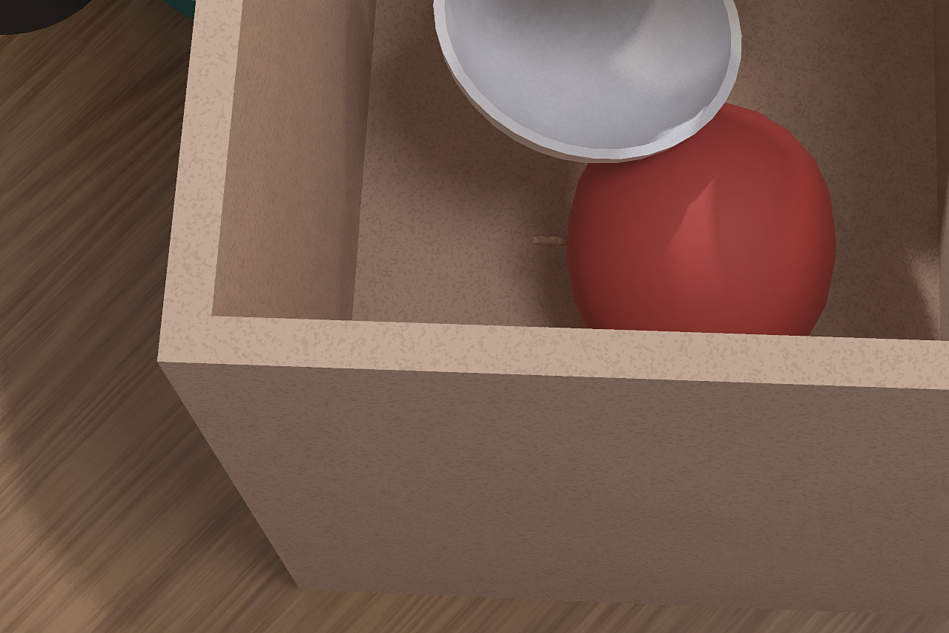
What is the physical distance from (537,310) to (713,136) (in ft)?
0.315

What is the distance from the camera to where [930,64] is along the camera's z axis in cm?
66.1

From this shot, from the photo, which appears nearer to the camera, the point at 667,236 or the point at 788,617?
the point at 667,236

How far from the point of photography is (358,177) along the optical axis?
0.646 metres

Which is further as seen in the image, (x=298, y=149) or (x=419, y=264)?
(x=419, y=264)

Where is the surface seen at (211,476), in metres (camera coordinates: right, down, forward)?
(-0.080, 0.049, 0.631)

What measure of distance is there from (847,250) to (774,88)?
59 millimetres

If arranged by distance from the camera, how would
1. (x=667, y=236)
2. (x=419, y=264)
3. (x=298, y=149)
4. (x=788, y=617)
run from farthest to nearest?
(x=419, y=264) → (x=788, y=617) → (x=667, y=236) → (x=298, y=149)

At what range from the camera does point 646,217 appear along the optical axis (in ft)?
1.851

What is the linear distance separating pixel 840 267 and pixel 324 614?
0.624ft

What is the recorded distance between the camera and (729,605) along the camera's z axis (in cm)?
60.7

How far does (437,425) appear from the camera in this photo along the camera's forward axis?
1.455 feet

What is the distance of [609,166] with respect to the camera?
0.579 m

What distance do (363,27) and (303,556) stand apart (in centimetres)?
17.3

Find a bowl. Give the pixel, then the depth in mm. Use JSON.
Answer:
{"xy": [593, 70], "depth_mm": 586}

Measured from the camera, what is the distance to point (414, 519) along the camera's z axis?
52.6 cm

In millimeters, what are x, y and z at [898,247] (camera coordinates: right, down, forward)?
(131, -21, 641)

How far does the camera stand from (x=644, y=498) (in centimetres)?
49.3
